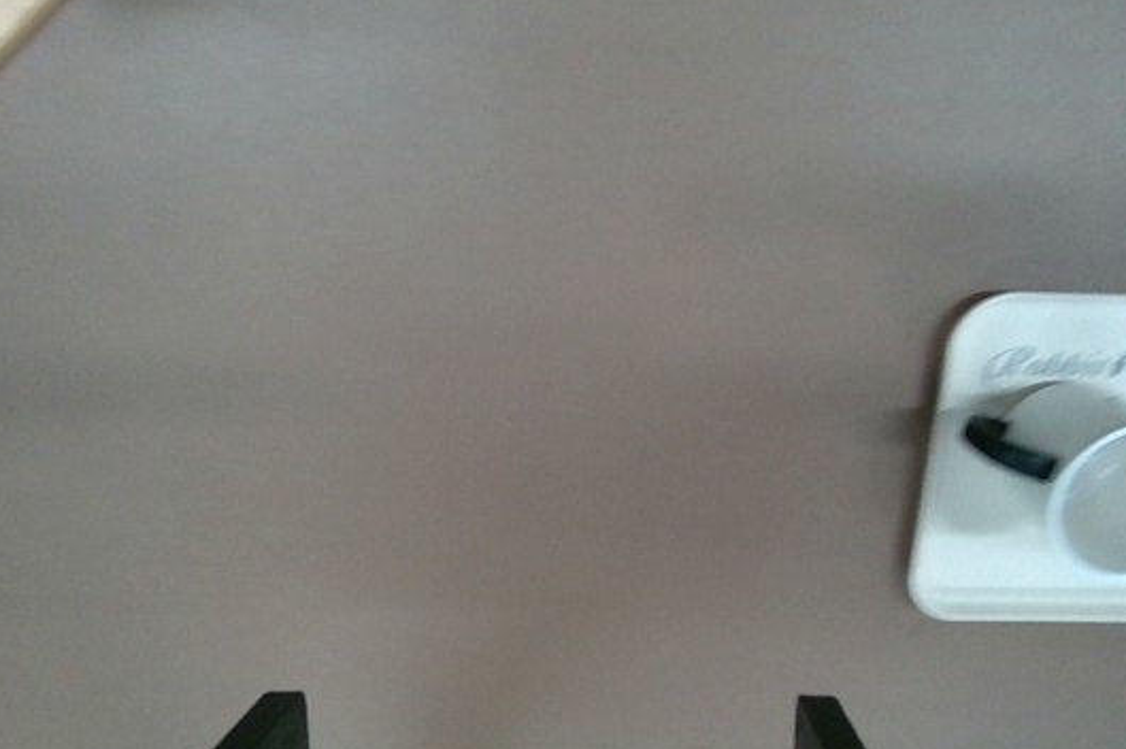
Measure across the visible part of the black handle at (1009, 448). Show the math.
True span ≈ 5.3 cm
Edge pixels: (970, 422), (1051, 476)
Span in pixels = √((1051 - 970)² + (476 - 422)²) = 97 px
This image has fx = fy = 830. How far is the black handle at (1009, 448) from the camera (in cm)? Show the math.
Distance from the camera = focal length × true span / span in pixels = 830 × 5.3 / 97 = 45.4 cm
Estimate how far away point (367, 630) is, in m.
0.564
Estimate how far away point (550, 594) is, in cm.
55.5
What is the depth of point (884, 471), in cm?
52.6
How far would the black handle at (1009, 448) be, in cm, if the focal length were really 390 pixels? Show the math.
Distance from the camera = focal length × true span / span in pixels = 390 × 5.3 / 97 = 21.3 cm
